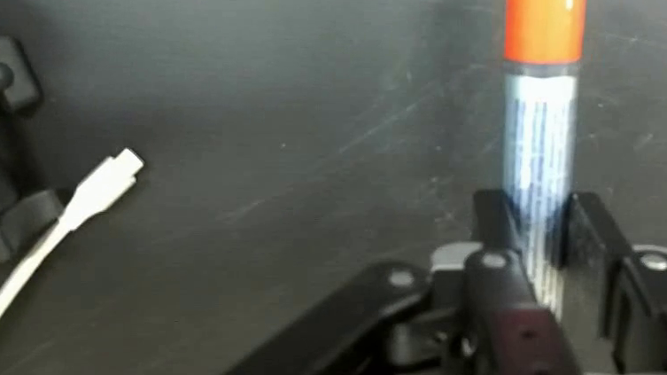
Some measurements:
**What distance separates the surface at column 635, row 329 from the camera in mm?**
About 118 mm

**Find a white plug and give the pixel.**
column 103, row 187

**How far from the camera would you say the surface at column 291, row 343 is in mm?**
About 104 mm

